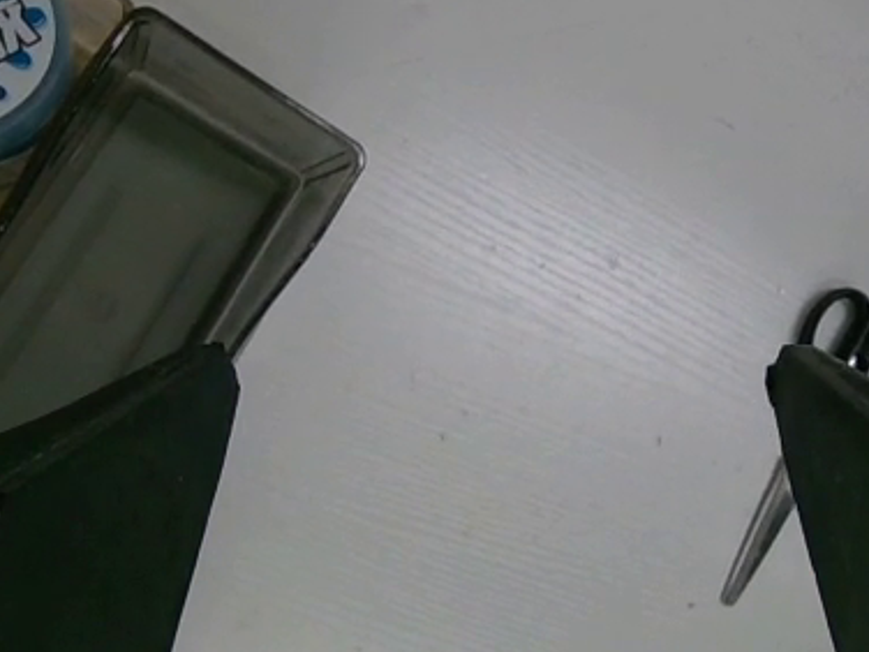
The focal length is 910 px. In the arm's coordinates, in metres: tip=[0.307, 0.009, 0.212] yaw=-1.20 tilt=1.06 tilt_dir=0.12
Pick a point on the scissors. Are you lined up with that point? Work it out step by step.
Scissors: at (863, 338)
Spot straight below the gripper: (307, 368)
Error right in the image ≈ 0.262 m
Error up in the image ≈ 0.012 m
Image right, in the arm's axes = (cos(yaw), sin(yaw)) = (cos(-1.20), sin(-1.20)) = (0.362, -0.932)
Image up, in the arm's axes = (-sin(yaw), cos(yaw)) = (0.932, 0.362)
Move = error right × image right + error up × image up = 0.262 × (0.362, -0.932) + 0.012 × (0.932, 0.362) = (0.106, -0.240) m
Goal = tip + move = (0.307, 0.009) + (0.106, -0.240) = (0.413, -0.231) m
Distance to move = √(0.106² + (-0.240)²) = 0.262 m
Lined up (within 0.02 m)? 0.262 ≥ 0.02, so no
